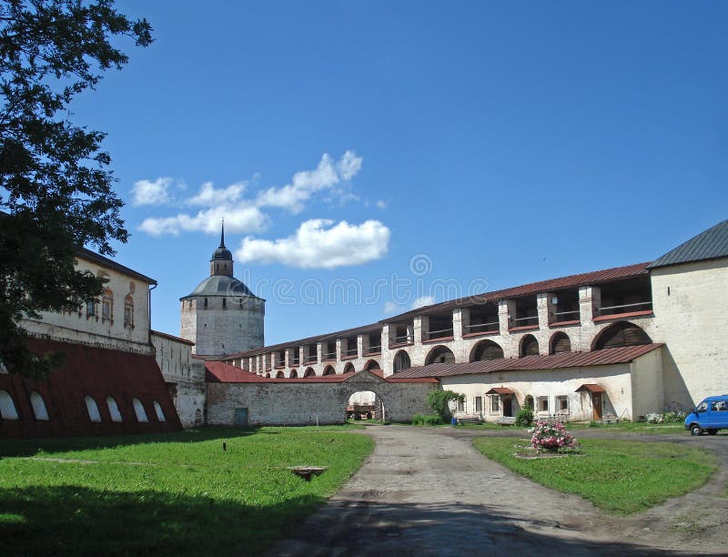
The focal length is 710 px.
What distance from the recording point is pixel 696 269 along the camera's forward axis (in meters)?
36.3

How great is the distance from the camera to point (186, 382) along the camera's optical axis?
3878cm

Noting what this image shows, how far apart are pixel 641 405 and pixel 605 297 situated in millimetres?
10873

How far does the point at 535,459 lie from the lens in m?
17.9

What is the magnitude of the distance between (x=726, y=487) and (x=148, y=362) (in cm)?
2661

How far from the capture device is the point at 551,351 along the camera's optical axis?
4378 cm

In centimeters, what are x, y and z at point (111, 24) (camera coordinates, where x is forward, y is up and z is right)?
(970, 349, -346)

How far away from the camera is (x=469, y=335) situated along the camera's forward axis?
4975 centimetres

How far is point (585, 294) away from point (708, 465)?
2544 centimetres

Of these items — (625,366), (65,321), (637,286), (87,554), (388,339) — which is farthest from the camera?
(388,339)

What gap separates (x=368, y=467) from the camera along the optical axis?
1728 centimetres

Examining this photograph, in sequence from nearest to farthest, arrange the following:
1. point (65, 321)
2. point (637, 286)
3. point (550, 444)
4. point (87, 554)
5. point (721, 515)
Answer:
point (87, 554) → point (721, 515) → point (550, 444) → point (65, 321) → point (637, 286)

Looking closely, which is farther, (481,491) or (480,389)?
(480,389)

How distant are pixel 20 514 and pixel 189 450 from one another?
1104cm

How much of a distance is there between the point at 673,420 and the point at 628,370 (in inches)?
123

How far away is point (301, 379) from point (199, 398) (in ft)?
22.1

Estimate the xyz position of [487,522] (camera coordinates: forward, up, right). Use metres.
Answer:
(9.68, -3.34, 1.69)

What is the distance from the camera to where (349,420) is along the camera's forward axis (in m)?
50.8

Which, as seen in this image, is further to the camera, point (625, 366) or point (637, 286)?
point (637, 286)

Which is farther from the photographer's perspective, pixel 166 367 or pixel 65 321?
pixel 166 367

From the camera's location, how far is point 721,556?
7.73m

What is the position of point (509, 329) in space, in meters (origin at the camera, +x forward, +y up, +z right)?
(46.53, -3.38, 9.55)

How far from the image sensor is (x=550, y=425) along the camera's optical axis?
19438 mm
